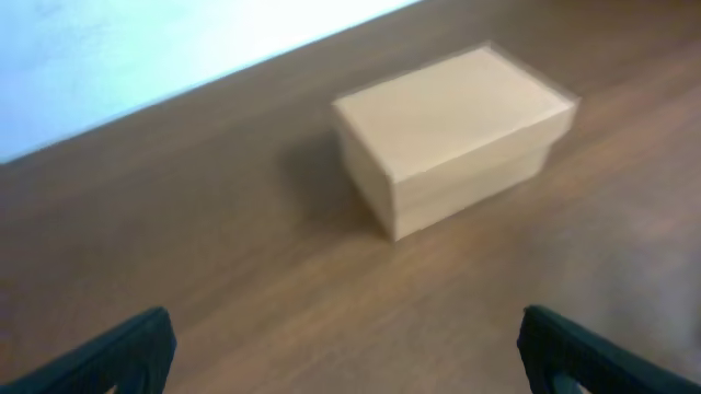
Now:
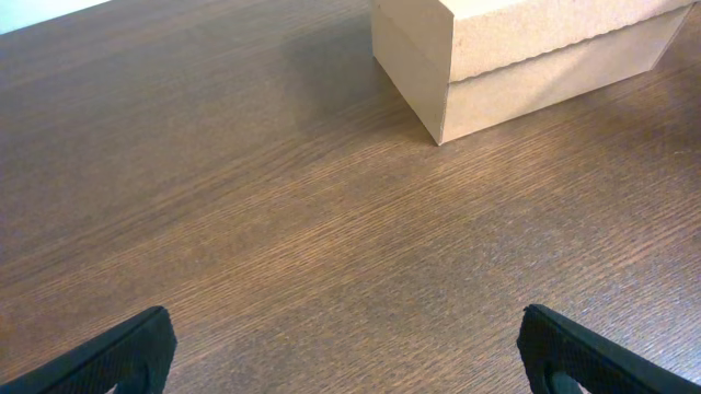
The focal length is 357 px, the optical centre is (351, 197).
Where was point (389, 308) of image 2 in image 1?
[366, 366]
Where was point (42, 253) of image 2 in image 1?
hidden
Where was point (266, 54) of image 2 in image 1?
[263, 165]
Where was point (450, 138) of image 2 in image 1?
[402, 236]
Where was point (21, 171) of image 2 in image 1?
[81, 275]
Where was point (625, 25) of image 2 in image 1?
[508, 162]
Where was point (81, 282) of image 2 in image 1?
hidden
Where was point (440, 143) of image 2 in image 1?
[395, 241]
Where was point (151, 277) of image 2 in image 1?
[198, 356]
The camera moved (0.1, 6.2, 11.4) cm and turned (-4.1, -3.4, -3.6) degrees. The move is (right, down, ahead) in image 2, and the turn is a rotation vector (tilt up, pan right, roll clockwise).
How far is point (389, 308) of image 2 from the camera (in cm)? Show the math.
In image 1: (366, 366)
Lens distortion: small
With the camera's turn undone = (366, 366) rotated by (4.1, 3.4, 3.6) degrees = (377, 337)
Shift in y = 337 - 308 = 29 px
Pixels from centre = 337 - 197 = 140 px
Depth = (focal length * move down - pixels from centre * move ahead) / shift = (357 * 6.2 - 140 * 11.4) / 29 = (2213.4 - 1596) / 29 = 617.4 / 29 = 21.3 cm
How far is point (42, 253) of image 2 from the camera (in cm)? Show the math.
In image 1: hidden, so can't triangulate
Estimated depth: about 25.1 cm
